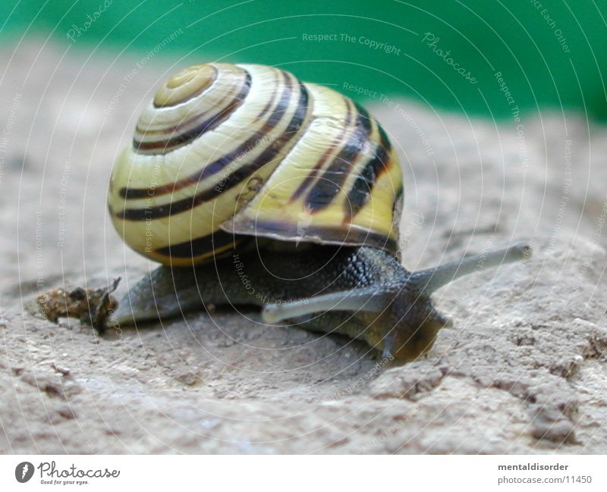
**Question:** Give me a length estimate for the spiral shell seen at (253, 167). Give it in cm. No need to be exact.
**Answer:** That's around 2 centimetres.

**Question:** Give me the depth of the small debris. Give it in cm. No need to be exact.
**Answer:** The camera is 8 centimetres from the small debris.

